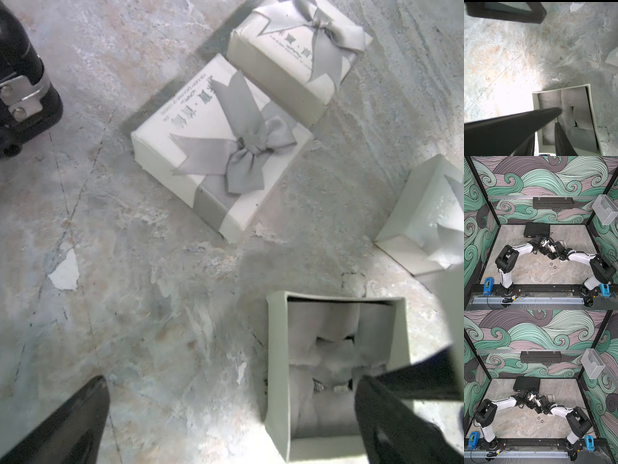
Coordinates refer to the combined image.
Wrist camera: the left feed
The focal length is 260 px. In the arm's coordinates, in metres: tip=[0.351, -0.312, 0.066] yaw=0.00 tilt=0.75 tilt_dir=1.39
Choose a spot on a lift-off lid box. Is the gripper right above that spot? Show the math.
Lift-off lid box: at (277, 362)
Where the gripper would land: (215, 357)
Gap right in the image ≈ 0.032 m
Gap up in the image ≈ -0.001 m
Image right, in the arm's axes = (cos(yaw), sin(yaw)) = (cos(0.00), sin(0.00)) = (1.000, 0.000)
Image up, in the arm's axes = (-sin(yaw), cos(yaw)) = (0.000, 1.000)
Move = gap right · image right + gap up · image up = 0.032 · (1.000, 0.000) + (-0.001) · (0.000, 1.000) = (0.032, -0.001) m
Goal = tip + move = (0.351, -0.312) + (0.032, -0.001) = (0.383, -0.313) m
Length of the move = √(0.032² + (-0.001)²) = 0.032 m
Lined up (within 0.02 m)? 0.032 ≥ 0.02, so no
